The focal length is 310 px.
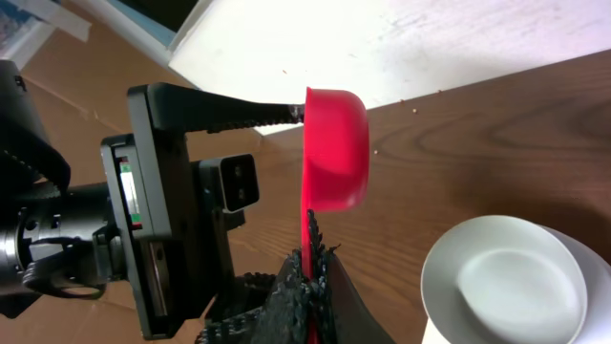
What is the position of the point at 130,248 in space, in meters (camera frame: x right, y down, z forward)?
(-0.078, 0.036, 0.140)

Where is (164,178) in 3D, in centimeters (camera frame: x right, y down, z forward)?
(-6.1, 0.4, 13.7)

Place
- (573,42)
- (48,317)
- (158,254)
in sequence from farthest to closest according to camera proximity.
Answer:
(48,317) → (573,42) → (158,254)

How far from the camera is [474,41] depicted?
0.425 m

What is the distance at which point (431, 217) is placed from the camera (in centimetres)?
41.8

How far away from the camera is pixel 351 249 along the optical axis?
0.491 metres

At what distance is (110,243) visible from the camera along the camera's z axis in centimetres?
14.8

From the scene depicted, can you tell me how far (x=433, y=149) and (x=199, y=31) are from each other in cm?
54.9

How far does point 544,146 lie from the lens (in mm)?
358

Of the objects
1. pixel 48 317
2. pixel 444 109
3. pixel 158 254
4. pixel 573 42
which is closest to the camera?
pixel 158 254

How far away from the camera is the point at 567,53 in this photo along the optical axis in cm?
38.6

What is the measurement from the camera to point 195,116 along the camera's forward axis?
136mm

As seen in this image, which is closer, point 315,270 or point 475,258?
point 315,270

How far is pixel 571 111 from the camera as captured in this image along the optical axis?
1.169ft

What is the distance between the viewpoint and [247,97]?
0.846 meters

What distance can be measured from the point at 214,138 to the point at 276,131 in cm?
19.0

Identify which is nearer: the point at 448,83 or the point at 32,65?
the point at 448,83

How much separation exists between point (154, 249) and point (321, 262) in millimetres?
96

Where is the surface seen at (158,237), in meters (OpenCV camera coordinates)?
(-0.065, 0.031, 0.140)

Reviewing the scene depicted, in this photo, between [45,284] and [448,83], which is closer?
[45,284]

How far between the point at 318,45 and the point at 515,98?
32.4 cm

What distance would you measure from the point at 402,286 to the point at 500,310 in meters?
0.134

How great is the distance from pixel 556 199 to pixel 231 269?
1.102ft
